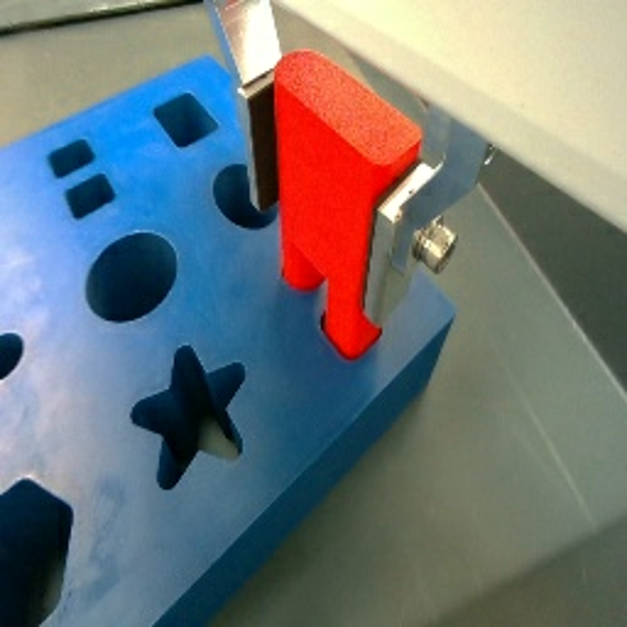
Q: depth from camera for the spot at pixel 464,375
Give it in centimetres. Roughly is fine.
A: around 21 centimetres
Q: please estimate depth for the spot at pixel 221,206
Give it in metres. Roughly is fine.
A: around 0.23 metres
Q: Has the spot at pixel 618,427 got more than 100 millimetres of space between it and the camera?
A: yep
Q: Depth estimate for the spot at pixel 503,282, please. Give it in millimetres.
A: around 245 millimetres
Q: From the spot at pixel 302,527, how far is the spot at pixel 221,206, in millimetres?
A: around 140 millimetres
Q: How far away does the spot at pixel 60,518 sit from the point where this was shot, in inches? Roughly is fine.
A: around 6 inches
